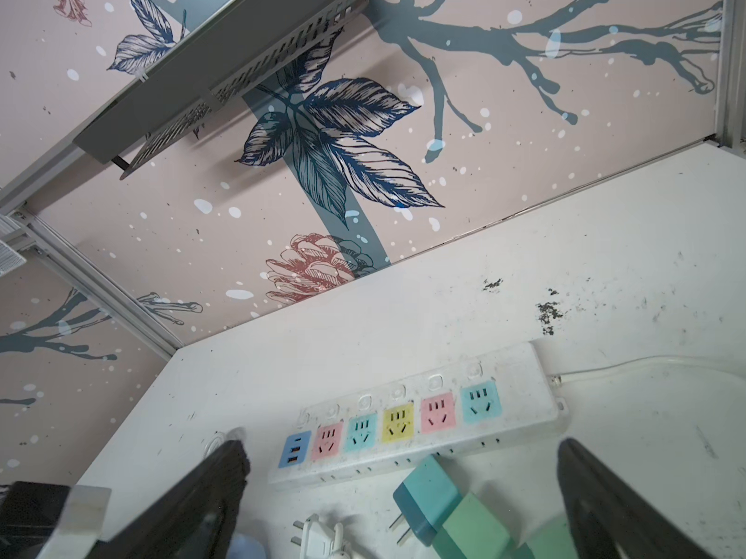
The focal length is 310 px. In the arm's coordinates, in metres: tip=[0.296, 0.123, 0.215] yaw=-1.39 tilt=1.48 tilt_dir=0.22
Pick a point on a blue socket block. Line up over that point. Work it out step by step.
Blue socket block: pixel (481, 404)
Going straight down, the gripper lands: below the picture
Offset right in the picture ≈ 0.001 m
Offset up in the picture ≈ 0.127 m
Picture right, in the arm's axes = (cos(yaw), sin(yaw)) = (cos(-1.39), sin(-1.39)) = (0.180, -0.984)
Picture up, in the arm's axes = (-sin(yaw), cos(yaw)) = (0.984, 0.180)
Move = offset right × picture right + offset up × picture up = 0.001 × (0.180, -0.984) + 0.127 × (0.984, 0.180) = (0.125, 0.022) m
New position = tip + move = (0.296, 0.123) + (0.125, 0.022) = (0.421, 0.145) m
Length of the move = √(0.125² + 0.022²) = 0.127 m
Lined up before the move (within 0.02 m)? 0.127 ≥ 0.02, so no
